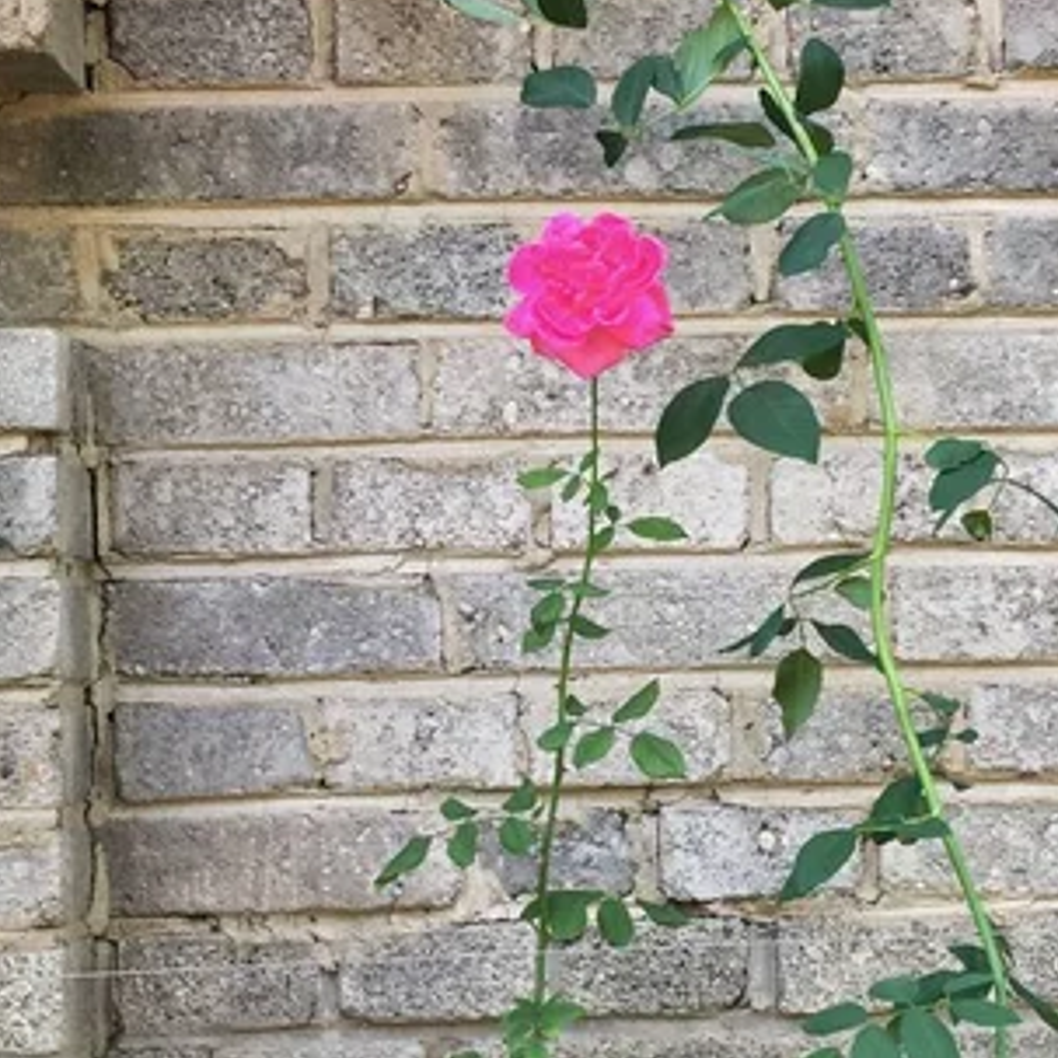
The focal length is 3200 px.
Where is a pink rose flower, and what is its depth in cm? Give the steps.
Location: (591, 291)
Opposite edges: (504, 319), (661, 281)
Size in the image = sqrt((661 - 504)^2 + (319 - 281)^2) = 162 px
Physical size: about 7.1 cm
Distance = focal length * physical size / size in the image = 3200 * 7.1 / 162 = 140.2 cm
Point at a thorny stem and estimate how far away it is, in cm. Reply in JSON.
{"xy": [853, 267], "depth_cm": 135.2}
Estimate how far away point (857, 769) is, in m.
1.621
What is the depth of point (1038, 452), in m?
1.634
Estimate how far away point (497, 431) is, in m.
1.625
